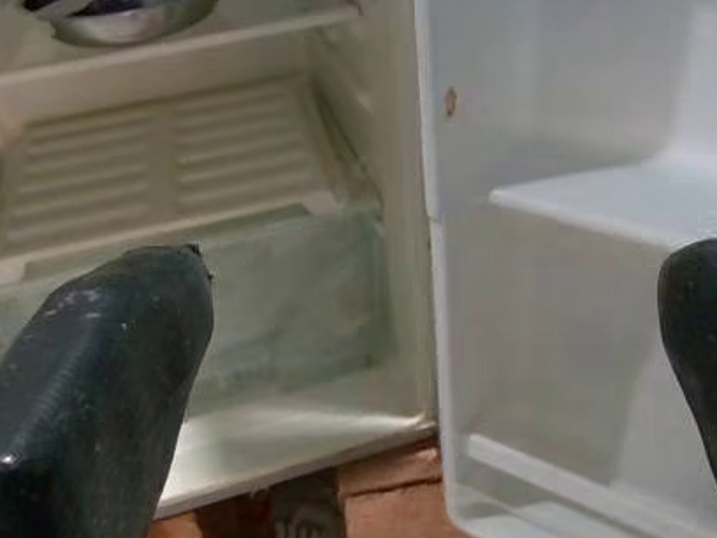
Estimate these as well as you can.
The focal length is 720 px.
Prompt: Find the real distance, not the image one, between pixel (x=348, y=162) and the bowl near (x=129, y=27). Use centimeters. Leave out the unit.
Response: 26.1

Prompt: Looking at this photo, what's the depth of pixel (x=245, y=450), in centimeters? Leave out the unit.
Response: 76.5

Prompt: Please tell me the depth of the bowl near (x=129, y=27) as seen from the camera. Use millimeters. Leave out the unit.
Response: 542

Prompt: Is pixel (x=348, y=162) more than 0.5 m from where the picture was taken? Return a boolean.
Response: True

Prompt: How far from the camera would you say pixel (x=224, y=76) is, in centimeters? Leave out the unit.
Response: 84.2

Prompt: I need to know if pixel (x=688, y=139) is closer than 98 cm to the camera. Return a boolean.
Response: True

